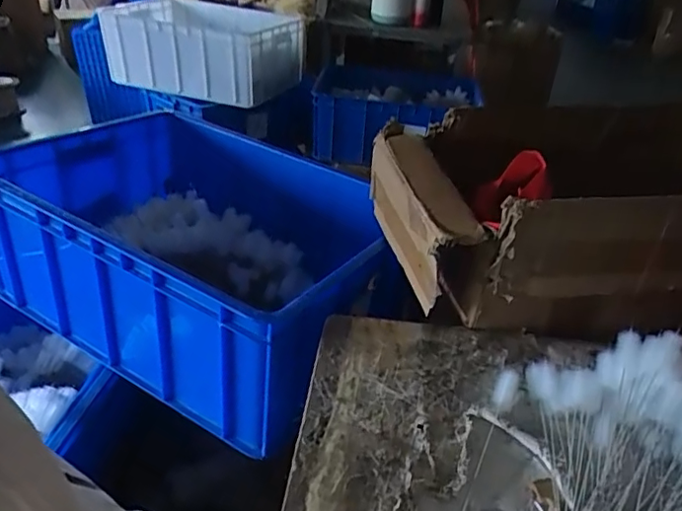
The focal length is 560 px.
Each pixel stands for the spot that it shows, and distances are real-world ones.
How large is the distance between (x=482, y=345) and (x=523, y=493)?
192 mm

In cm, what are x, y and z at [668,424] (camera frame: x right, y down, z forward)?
(28.6, 14.8, 47.4)

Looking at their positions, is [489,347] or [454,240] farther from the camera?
[489,347]

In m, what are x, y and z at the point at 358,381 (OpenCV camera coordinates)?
(0.019, 0.129, 0.576)

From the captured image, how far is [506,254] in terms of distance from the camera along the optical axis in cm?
56.5

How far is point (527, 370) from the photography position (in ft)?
1.93

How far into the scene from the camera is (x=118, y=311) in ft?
2.59

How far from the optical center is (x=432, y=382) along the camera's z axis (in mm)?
580

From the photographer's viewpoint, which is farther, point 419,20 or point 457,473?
point 419,20

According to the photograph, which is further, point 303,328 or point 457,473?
point 303,328

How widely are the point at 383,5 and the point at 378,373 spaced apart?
196.3cm

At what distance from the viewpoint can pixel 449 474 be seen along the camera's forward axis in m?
0.48

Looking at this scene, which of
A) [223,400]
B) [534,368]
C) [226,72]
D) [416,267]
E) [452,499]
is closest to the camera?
[452,499]

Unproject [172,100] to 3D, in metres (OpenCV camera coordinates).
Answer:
(-0.593, -0.548, 2.021)

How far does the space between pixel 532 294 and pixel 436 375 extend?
0.14 metres

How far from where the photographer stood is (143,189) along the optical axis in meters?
1.18

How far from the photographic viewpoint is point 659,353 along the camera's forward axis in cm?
50.0

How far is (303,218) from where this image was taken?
1.04 m

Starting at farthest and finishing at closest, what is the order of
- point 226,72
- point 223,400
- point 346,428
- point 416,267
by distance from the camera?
point 226,72 > point 223,400 > point 416,267 > point 346,428

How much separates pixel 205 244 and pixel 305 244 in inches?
7.11

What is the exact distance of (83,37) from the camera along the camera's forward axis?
7.543 feet

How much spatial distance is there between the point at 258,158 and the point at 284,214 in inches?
4.58

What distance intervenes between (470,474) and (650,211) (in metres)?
0.31
